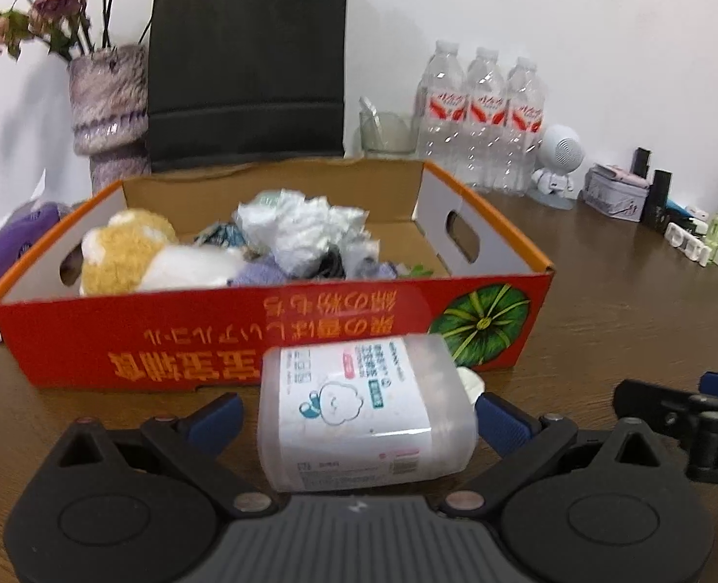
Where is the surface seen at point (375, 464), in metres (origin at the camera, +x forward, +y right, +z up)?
(0.123, 0.006, -0.063)

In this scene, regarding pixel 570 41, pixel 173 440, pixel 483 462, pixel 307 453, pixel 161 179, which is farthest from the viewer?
pixel 570 41

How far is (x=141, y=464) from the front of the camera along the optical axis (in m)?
0.077

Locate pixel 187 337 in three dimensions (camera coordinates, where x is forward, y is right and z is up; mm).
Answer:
(157, -81, -21)

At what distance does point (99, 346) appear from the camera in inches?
6.00

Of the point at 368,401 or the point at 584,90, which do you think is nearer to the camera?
the point at 368,401

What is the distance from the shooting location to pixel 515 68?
0.441 m

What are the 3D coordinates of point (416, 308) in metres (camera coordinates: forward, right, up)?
(0.166, 0.027, -0.008)

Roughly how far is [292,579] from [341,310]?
0.411ft

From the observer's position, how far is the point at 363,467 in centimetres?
12.3

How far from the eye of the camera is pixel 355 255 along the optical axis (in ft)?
0.683

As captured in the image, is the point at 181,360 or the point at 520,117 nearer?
the point at 181,360

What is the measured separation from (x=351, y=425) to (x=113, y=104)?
1.611 feet

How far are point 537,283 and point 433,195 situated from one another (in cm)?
19.1

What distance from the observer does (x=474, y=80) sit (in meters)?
0.440

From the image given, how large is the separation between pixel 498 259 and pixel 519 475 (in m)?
0.178

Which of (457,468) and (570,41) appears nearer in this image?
(457,468)

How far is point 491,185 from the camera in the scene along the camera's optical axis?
0.523m

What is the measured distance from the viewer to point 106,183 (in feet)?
1.351

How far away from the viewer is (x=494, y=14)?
1.330ft

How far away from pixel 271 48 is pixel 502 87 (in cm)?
32.2

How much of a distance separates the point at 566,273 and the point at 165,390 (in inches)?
13.91

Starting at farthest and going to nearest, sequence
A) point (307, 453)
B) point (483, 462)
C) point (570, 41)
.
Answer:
point (570, 41) → point (483, 462) → point (307, 453)
